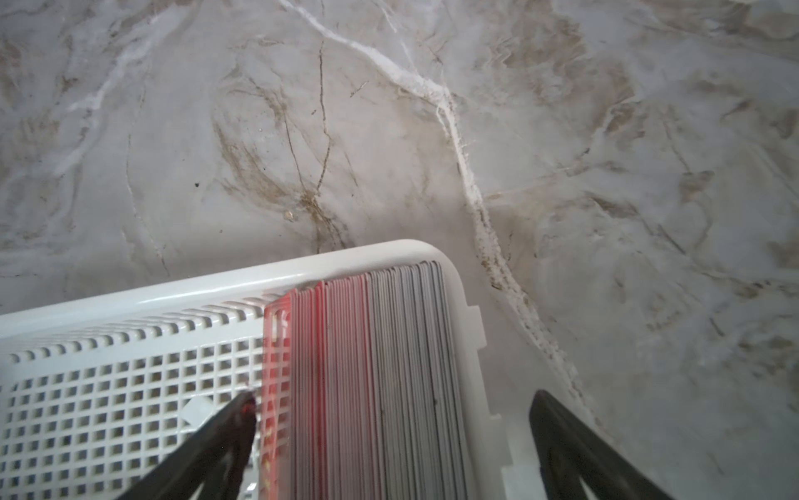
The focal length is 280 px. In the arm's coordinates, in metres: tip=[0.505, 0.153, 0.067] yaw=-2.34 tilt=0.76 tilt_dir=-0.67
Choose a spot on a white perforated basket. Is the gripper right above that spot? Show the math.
White perforated basket: pixel (106, 361)
Spot straight below the gripper: (395, 408)
Error right in the image ≈ -0.162 m
Error up in the image ≈ 0.008 m
Image right, in the arm's axes = (cos(yaw), sin(yaw)) = (cos(-2.34), sin(-2.34)) = (-0.696, -0.718)
Image up, in the arm's axes = (-sin(yaw), cos(yaw)) = (0.718, -0.696)
Move = error right · image right + error up · image up = -0.162 · (-0.696, -0.718) + 0.008 · (0.718, -0.696) = (0.118, 0.111) m
New position = tip + move = (0.505, 0.153) + (0.118, 0.111) = (0.623, 0.264) m
Length of the move = √(0.118² + 0.111²) = 0.162 m
Lined up (within 0.02 m)? 0.162 ≥ 0.02, so no
